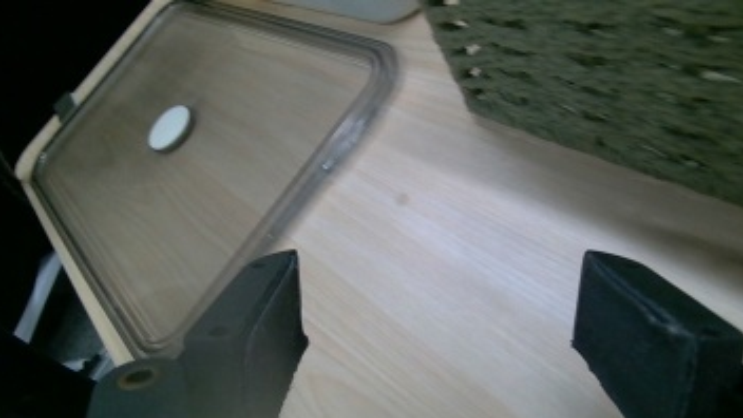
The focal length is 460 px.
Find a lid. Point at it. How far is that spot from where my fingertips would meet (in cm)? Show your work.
Where the fingertips would meet: at (434, 278), depth ≈ 11.2 cm
Lid: at (203, 140), depth ≈ 28.7 cm
Forward = object depth - fingertip depth = 28.7 - 11.2 = 17.5 cm
Right of the fingertips ≈ -13.1 cm
Down from the fingertips ≈ -7.7 cm
Straight-line distance = sqrt(forward^2 + right^2 + down^2) = sqrt(17.5^2 + (-13.1)^2 + (-7.7)^2) = 23.2 cm
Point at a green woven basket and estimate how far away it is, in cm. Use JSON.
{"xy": [689, 89], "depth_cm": 11.4}
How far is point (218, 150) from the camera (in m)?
0.276
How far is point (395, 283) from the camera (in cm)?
18.1
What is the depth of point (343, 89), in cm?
24.5
